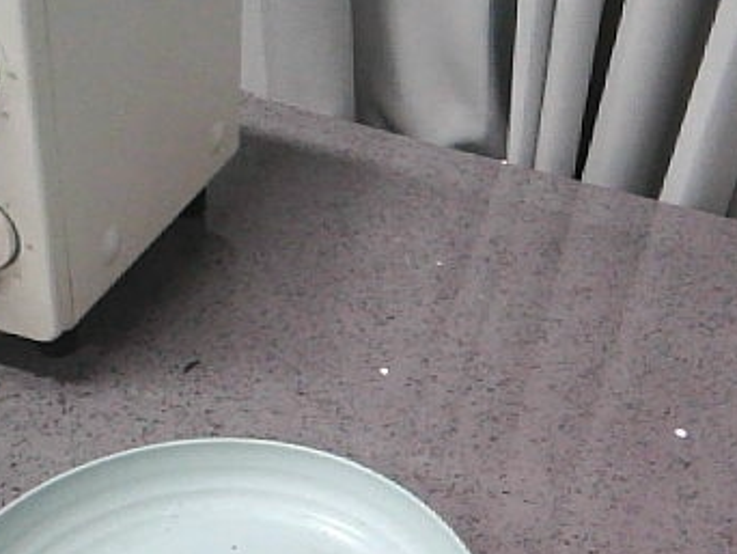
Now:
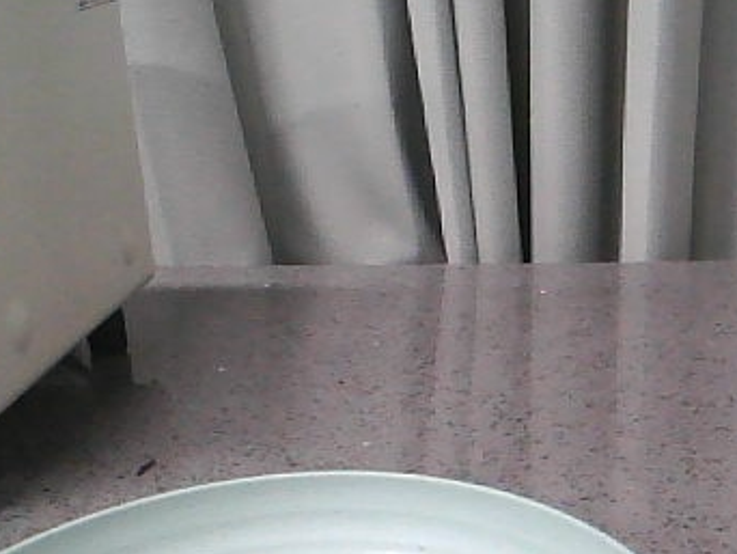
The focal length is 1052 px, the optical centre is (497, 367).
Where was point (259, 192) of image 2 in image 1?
[355, 47]
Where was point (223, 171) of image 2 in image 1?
[324, 27]
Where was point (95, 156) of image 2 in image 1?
[199, 74]
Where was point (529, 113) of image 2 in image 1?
[613, 41]
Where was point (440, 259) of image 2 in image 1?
[500, 153]
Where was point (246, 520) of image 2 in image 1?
[243, 468]
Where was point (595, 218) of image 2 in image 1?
[649, 150]
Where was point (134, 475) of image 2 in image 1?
[181, 371]
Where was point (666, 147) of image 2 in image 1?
[729, 108]
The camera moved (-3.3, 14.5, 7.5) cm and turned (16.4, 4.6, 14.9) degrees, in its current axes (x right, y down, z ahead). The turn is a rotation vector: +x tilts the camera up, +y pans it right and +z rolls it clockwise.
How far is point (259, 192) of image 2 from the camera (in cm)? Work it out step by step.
In image 1: (355, 47)
Lens distortion: small
With the camera's turn undone = (355, 47) rotated by (-16.4, -4.6, -14.9) degrees = (238, 408)
Disparity in y = 408 - 192 = 216 px
Pixels from centre = 408 - 367 = 41 px
Depth = (focal length * move down - pixels from centre * move ahead) / disparity = (1052 * 14.5 - 41 * 7.5) / 216 = (15254 - 307.5) / 216 = 14946.5 / 216 = 69.2 cm
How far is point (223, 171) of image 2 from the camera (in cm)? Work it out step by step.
In image 1: (324, 27)
Lens distortion: small
With the camera's turn undone = (324, 27) rotated by (-16.4, -4.6, -14.9) degrees = (204, 397)
Disparity in y = 397 - 171 = 226 px
Pixels from centre = 397 - 367 = 30 px
Depth = (focal length * move down - pixels from centre * move ahead) / disparity = (1052 * 14.5 - 30 * 7.5) / 226 = (15254 - 225) / 226 = 15029 / 226 = 66.5 cm
